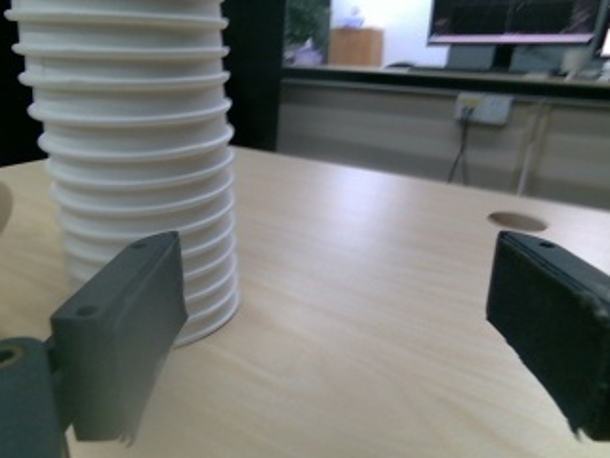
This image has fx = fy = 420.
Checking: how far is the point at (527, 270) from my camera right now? 85 millimeters
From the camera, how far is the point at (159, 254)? 89 millimeters
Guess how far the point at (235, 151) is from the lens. 598 millimeters
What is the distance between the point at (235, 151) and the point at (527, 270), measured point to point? 547 millimeters
